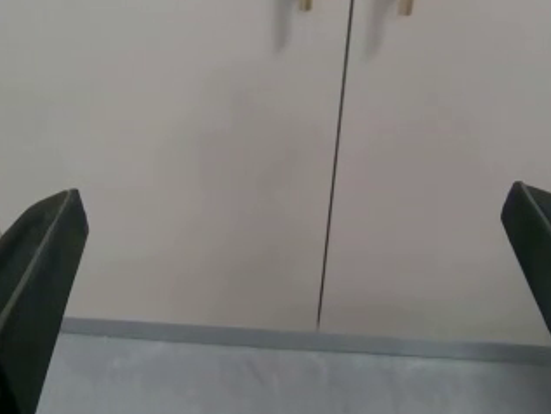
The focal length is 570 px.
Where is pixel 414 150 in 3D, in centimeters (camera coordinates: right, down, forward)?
(13.7, -5.6, 57.5)

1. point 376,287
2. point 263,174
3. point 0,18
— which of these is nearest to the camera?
point 0,18

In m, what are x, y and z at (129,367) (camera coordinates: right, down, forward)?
(-0.225, 0.247, 0.848)

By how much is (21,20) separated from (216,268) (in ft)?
1.148

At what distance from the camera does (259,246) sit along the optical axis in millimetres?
675

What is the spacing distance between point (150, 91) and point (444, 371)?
23.50 inches

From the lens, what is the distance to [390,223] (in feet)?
2.093

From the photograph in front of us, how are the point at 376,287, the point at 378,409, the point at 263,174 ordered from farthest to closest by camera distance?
the point at 378,409 → the point at 376,287 → the point at 263,174

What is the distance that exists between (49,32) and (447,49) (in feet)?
1.175

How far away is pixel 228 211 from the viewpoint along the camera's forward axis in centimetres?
64.2

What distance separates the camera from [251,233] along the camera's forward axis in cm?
66.1

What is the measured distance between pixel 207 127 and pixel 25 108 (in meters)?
0.188

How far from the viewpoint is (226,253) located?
2.246ft

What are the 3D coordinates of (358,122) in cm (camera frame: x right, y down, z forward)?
(7.9, -8.1, 55.9)

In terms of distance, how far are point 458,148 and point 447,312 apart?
252 mm

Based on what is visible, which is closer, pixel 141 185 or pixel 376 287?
pixel 141 185

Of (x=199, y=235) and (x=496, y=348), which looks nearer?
(x=199, y=235)

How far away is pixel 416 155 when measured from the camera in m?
0.578

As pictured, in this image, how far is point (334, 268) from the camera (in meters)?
0.692

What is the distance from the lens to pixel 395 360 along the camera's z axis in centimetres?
86.2

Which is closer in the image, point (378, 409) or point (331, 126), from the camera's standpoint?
point (331, 126)

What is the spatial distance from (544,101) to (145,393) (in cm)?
64.1

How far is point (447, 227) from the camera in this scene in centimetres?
63.6
